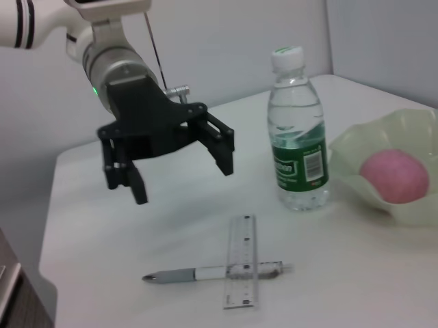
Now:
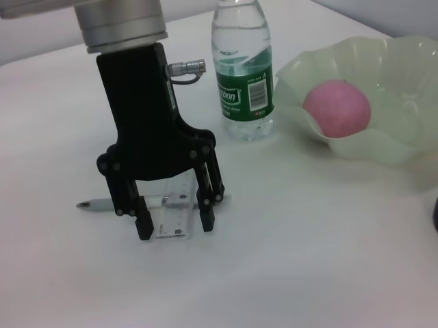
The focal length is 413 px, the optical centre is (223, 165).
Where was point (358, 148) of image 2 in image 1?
[422, 214]
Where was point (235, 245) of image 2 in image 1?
[305, 315]
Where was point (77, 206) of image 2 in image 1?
[142, 278]
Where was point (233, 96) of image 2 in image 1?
[289, 167]
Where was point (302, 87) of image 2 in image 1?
[354, 158]
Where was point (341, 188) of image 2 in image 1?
[409, 255]
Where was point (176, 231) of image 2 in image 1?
[243, 301]
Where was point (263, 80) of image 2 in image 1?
[318, 152]
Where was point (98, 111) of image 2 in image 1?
[157, 188]
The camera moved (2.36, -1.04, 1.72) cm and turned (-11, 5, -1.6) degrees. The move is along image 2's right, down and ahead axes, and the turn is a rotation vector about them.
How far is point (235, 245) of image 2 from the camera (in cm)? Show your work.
Same point in image 1: (305, 315)
Lens distortion: small
Without the rotation = (305, 315) rotated by (11, -5, 1.6) degrees = (262, 230)
Shift in x = 262 − 235 = 27 px
Pixels from centre = 262 − 223 = 39 px
Depth = (focal length × move right − pixels from centre × move ahead) / shift = (413 × 2.36 − 39 × 1.72) / 27 = (974.68 − 67.08) / 27 = 907.6 / 27 = 33.6 cm
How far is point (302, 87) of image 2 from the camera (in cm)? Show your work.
Same point in image 1: (354, 158)
Lens distortion: small
Without the rotation = (354, 158) rotated by (11, -5, 1.6) degrees = (319, 82)
Shift in x = 319 − 302 = 17 px
Pixels from centre = 319 − 223 = 96 px
Depth = (focal length × move right − pixels from centre × move ahead) / shift = (413 × 2.36 − 96 × 1.72) / 17 = (974.68 − 165.12) / 17 = 809.56 / 17 = 47.6 cm
